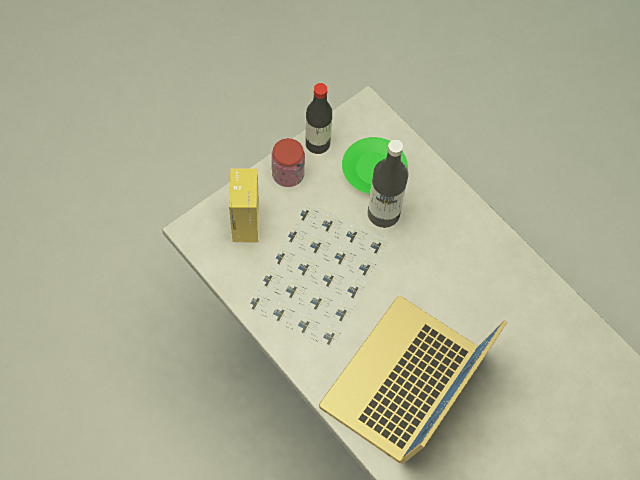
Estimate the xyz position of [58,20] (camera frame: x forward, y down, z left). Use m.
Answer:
(3.566, -0.730, 0.870)

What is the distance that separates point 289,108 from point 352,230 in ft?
3.550

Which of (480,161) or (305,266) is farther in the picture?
(480,161)

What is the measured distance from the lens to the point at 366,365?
2.299m

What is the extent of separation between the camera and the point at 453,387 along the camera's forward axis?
86.25 inches

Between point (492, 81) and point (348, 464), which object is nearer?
point (348, 464)

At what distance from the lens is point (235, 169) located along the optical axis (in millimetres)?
2315

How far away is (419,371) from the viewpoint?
2.295 metres

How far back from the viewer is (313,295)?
7.804 feet

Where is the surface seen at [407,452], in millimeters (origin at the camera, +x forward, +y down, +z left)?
(2173, 431, -177)

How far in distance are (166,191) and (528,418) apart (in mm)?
1473

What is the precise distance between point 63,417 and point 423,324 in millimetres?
1175

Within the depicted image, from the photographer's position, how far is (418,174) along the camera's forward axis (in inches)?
99.26

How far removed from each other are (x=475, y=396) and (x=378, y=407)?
21.2cm

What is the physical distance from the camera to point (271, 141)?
133.33 inches

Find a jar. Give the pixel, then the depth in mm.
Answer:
(288, 162), 2403 mm

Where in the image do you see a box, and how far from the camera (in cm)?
(244, 205), 227.7 cm

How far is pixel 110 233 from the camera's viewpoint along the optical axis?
323.0 centimetres

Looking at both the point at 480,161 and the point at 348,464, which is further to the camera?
the point at 480,161
